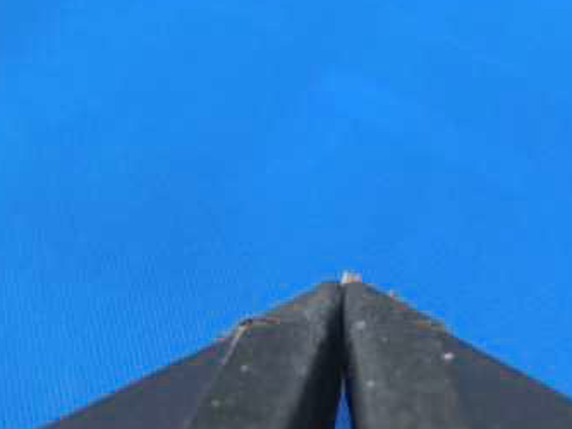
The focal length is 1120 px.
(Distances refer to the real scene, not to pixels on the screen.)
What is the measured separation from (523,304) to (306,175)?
7.1cm

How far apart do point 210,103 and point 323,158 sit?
0.04 metres

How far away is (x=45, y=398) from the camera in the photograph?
25.8cm

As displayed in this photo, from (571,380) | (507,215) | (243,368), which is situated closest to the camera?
(243,368)

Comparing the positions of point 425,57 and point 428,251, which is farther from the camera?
point 425,57

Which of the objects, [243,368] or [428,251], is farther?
[428,251]

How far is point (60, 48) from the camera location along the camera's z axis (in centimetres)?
33.5

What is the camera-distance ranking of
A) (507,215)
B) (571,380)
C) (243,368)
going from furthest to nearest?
(507,215)
(571,380)
(243,368)

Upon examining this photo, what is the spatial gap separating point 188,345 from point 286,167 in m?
0.07

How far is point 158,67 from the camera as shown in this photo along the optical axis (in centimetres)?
33.5

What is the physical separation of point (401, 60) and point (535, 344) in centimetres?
10.9

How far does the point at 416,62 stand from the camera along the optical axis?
1.168ft

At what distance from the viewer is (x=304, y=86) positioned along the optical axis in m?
0.34

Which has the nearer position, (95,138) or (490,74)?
(95,138)

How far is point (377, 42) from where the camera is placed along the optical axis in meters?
0.36

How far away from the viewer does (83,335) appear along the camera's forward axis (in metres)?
0.27

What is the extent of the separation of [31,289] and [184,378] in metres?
0.18

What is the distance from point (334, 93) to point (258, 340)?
227 millimetres

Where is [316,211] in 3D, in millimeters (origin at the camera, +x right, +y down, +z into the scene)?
(9, -1, 312)

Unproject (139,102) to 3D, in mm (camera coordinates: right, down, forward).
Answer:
(-42, -32, 326)

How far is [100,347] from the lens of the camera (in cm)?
27.0

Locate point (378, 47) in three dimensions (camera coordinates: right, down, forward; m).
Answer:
(0.030, -0.053, 0.357)

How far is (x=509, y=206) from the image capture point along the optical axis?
325mm
